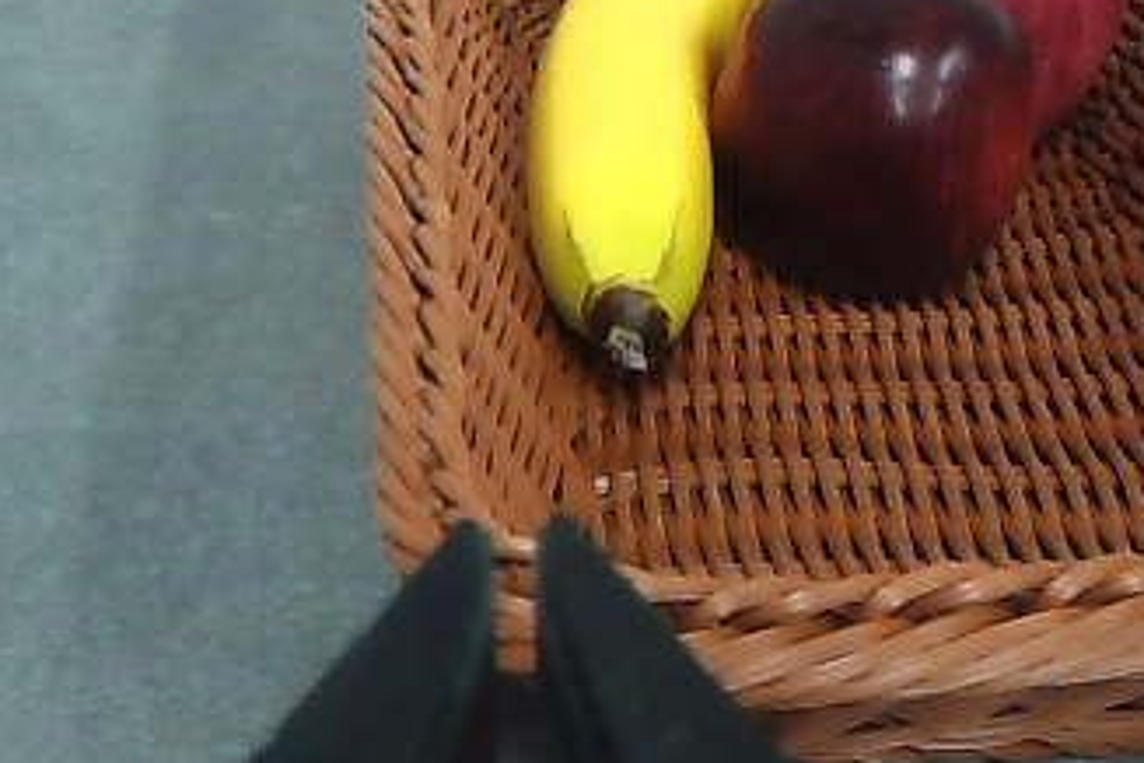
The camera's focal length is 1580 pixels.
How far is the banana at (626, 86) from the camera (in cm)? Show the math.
Physical size: about 3.8 cm
Opposite edges: (540, 57), (709, 115)
Apparent size = sqrt((709 - 540)^2 + (115 - 57)^2) = 179 px
Distance = focal length * physical size / apparent size = 1580 * 3.8 / 179 = 33.5 cm
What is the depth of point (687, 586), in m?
0.19
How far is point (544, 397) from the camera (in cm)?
27.2
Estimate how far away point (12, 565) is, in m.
0.28
